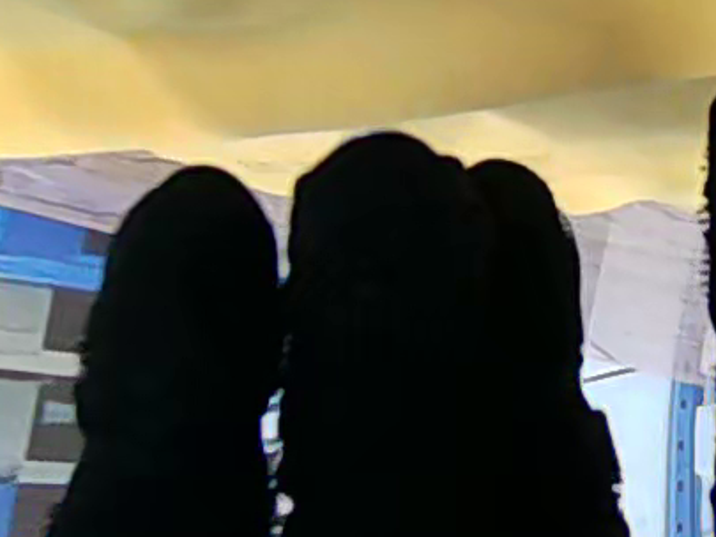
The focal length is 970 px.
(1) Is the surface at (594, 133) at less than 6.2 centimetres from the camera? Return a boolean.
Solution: false
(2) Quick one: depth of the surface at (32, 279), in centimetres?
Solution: approximately 33 centimetres
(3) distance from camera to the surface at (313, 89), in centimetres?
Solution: approximately 13 centimetres
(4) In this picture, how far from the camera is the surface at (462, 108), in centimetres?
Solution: approximately 13 centimetres
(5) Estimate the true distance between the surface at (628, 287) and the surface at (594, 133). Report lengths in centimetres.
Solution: approximately 14 centimetres
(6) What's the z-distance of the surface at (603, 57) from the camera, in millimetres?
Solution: approximately 114 millimetres
